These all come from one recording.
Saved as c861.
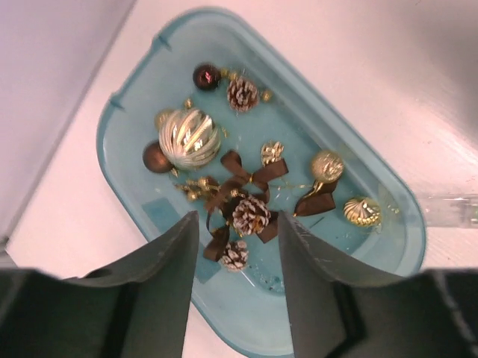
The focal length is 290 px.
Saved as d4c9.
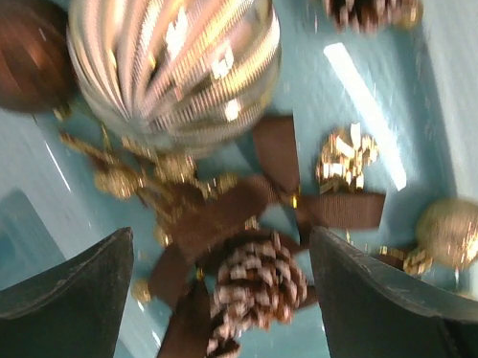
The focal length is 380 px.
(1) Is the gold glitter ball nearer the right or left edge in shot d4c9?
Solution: right
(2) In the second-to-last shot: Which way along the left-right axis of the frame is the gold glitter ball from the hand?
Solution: right
